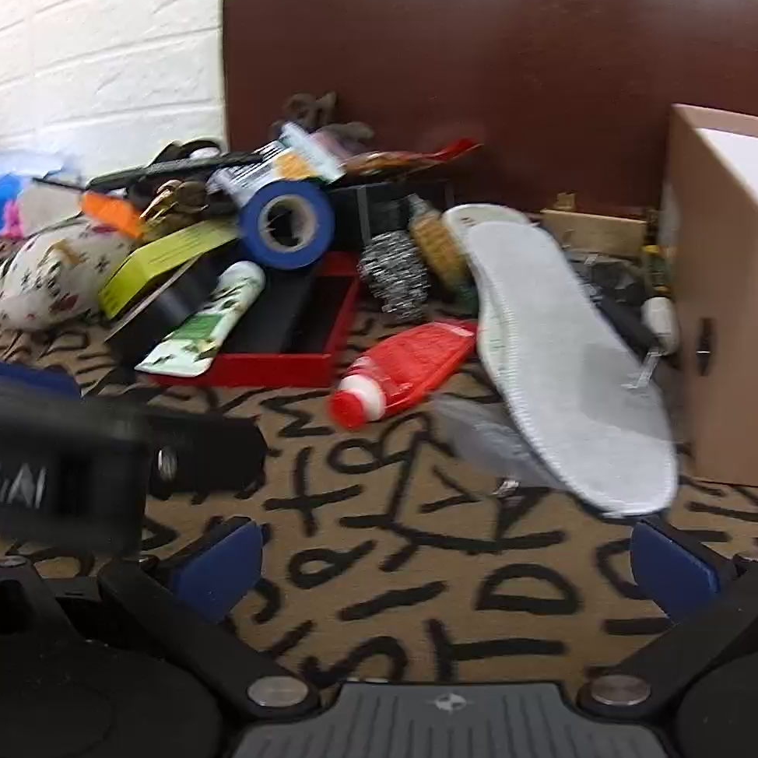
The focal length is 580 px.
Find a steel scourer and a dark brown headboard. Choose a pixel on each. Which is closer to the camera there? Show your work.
Steel scourer: pixel (396, 271), depth ≈ 32.5 cm
Dark brown headboard: pixel (591, 65), depth ≈ 39.1 cm
Comparison: 32.5 < 39.1
Closer: steel scourer
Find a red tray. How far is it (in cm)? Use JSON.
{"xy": [279, 369], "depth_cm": 27.4}
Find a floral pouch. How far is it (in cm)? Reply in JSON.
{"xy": [46, 275], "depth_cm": 27.1}
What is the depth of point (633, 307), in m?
0.332
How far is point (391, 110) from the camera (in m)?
0.451
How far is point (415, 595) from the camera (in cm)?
17.9
